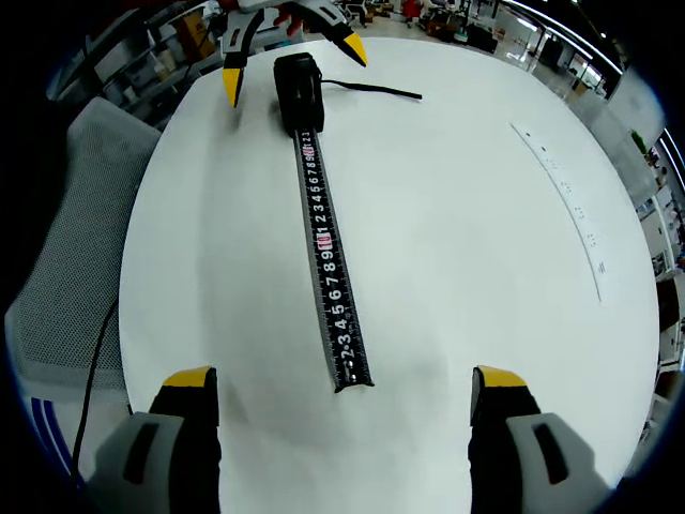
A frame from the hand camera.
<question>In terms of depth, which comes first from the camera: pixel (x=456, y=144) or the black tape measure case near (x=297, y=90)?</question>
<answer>The black tape measure case near (x=297, y=90).</answer>
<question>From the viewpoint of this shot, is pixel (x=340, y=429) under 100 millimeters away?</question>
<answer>No.</answer>
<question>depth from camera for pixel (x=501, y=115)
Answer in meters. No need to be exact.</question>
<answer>Roughly 0.24 meters.</answer>
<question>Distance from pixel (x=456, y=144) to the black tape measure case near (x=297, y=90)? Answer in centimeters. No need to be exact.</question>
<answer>Roughly 18 centimeters.</answer>
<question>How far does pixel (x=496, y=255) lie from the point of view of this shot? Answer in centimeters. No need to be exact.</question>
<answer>Roughly 17 centimeters.</answer>
